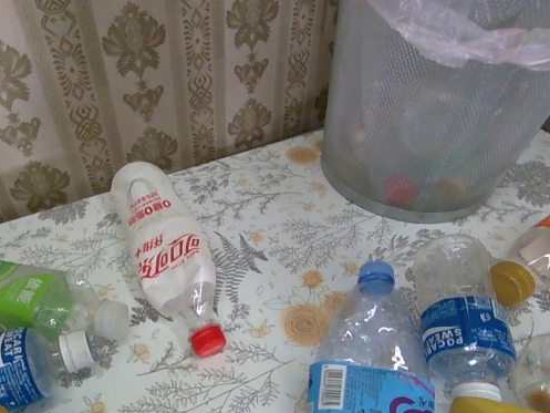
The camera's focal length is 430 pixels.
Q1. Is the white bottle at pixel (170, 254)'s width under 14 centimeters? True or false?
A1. true

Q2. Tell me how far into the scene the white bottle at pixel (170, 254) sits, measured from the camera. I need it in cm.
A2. The depth is 40 centimeters.

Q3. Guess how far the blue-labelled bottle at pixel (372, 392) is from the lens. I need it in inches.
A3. The blue-labelled bottle at pixel (372, 392) sits about 12 inches away.

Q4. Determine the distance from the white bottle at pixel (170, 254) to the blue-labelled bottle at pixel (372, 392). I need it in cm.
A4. Just about 21 centimeters.

